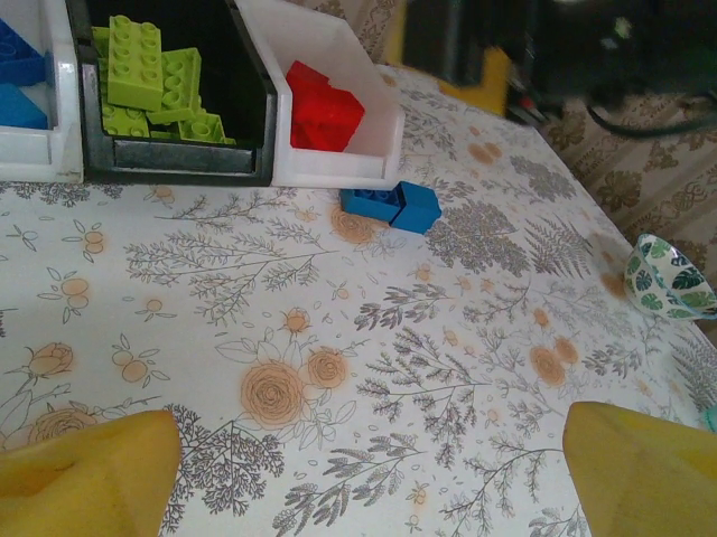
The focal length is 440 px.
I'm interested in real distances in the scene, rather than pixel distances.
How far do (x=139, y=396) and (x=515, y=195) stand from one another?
489 mm

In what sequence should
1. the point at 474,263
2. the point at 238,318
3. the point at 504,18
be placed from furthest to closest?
1. the point at 474,263
2. the point at 238,318
3. the point at 504,18

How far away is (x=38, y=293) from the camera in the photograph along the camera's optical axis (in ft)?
0.77

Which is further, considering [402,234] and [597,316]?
[597,316]

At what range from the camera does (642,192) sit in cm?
67.1

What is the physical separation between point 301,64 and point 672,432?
1.448ft

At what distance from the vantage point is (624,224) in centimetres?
69.7

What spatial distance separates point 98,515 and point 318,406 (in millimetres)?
211

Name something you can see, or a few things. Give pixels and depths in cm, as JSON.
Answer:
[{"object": "green legos", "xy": [151, 73], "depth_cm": 28.6}, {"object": "blue lego", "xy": [392, 204], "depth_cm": 39.4}, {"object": "black bin", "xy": [169, 157], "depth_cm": 28.3}]

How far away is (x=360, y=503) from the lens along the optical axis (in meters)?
0.25

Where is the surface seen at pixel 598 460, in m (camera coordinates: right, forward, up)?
(0.044, 0.081, -0.036)

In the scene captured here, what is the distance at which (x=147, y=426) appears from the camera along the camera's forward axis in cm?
8.3

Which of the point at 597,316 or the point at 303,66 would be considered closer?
the point at 303,66

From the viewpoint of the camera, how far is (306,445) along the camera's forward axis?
256 millimetres

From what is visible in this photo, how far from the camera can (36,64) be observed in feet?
0.97

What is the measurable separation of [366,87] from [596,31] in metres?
0.21

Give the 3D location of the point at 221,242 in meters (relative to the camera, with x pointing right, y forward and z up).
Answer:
(-0.100, 0.310, 0.019)

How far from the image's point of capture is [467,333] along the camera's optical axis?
374 mm
